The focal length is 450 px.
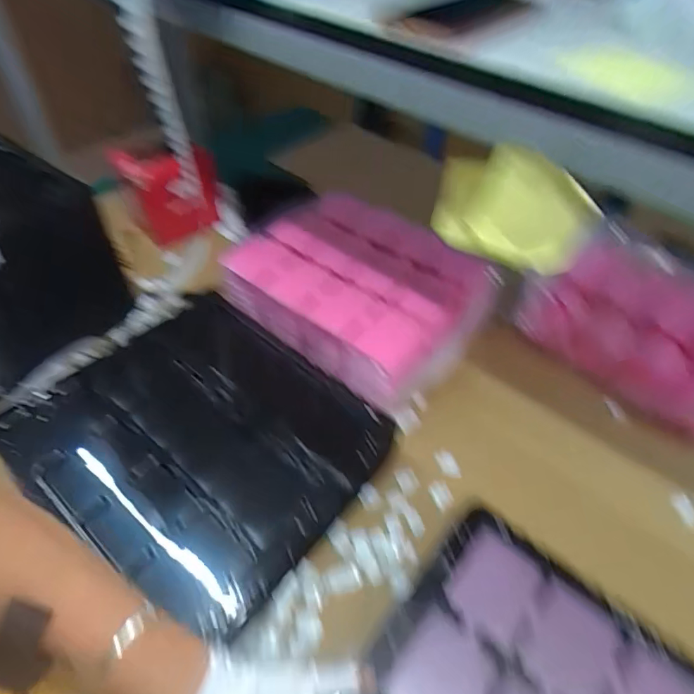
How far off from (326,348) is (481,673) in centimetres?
42.6

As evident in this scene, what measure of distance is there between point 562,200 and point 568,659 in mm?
406

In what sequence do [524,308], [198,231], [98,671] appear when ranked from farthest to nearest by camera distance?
[198,231] > [524,308] > [98,671]

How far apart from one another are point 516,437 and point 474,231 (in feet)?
1.227

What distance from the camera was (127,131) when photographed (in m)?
0.908

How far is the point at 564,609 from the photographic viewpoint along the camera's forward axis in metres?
0.445

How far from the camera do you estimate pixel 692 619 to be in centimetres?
50.2

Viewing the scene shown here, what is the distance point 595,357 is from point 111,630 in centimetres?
73.3

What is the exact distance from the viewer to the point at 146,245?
2.956ft

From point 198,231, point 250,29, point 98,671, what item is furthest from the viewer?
point 198,231

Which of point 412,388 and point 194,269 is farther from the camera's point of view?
point 194,269

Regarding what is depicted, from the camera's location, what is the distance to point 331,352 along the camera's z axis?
0.684 meters

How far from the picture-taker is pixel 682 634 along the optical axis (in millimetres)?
493

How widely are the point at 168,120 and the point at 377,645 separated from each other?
2.098 feet

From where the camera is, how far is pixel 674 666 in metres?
0.413

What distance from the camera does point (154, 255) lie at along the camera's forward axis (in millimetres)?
893

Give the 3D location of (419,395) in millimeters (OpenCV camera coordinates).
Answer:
(111, 73, 692)

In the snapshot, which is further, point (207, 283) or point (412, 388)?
point (207, 283)

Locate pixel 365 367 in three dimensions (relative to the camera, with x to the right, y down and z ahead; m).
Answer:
(0.025, 0.028, 0.620)

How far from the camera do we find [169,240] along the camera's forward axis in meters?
0.883

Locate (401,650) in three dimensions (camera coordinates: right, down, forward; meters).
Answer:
(0.051, 0.286, 0.429)

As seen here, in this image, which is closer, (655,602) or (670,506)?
(655,602)

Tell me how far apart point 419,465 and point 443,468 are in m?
0.034
